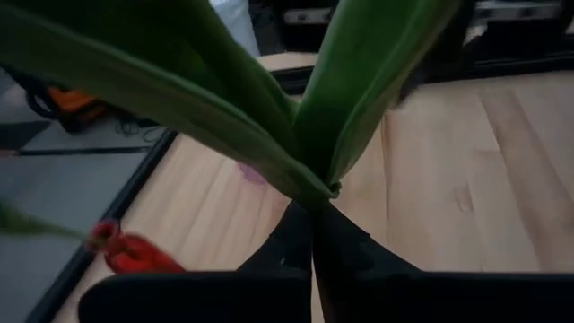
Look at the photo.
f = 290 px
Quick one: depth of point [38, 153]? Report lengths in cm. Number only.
245.6
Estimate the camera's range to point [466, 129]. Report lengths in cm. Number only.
40.5
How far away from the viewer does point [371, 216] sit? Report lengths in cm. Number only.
34.7
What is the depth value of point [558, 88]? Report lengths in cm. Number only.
41.9
